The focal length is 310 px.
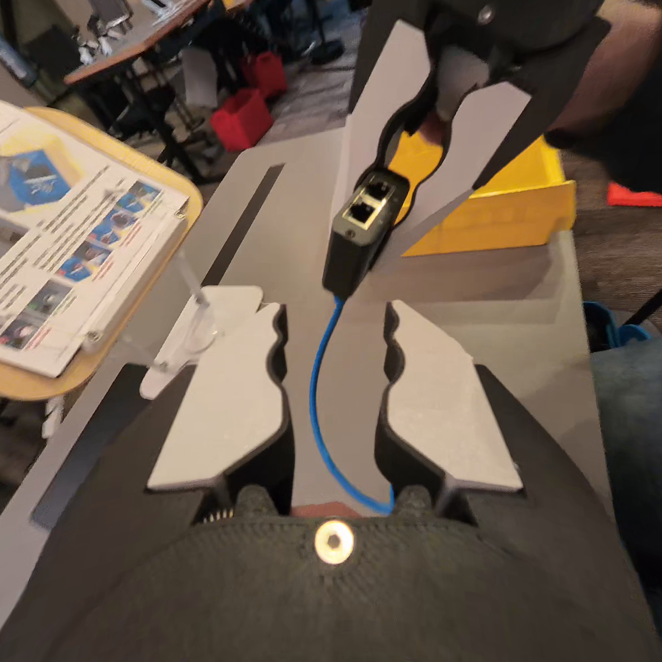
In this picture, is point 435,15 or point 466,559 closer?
point 466,559

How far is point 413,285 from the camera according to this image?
0.445m

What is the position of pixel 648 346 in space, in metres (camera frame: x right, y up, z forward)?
(0.392, -0.018, 0.371)

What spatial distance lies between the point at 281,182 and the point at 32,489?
2.408 ft

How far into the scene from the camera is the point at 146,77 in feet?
15.740

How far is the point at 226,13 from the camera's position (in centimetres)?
233.2

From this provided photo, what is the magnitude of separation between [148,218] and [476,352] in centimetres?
45.1

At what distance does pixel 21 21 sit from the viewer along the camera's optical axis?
4682 mm

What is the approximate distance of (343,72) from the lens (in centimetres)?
285.1

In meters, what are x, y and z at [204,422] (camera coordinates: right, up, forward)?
(-0.030, -0.022, 0.074)

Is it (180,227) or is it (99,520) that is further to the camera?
(180,227)

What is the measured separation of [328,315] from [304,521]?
42.1 cm

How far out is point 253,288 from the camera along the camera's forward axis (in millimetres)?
554

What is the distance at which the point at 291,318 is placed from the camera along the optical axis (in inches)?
4.45

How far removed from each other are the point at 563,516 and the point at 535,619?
0.021 meters

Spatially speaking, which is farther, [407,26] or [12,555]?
[12,555]

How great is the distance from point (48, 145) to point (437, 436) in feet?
1.820

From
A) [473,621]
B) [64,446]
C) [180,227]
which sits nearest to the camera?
[473,621]

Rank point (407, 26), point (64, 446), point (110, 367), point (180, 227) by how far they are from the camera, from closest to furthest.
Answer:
point (407, 26), point (180, 227), point (64, 446), point (110, 367)

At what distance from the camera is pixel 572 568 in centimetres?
4.9

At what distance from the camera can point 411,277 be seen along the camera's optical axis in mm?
455

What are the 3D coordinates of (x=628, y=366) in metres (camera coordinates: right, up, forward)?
(0.347, -0.040, 0.351)

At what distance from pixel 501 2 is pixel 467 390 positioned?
156 millimetres
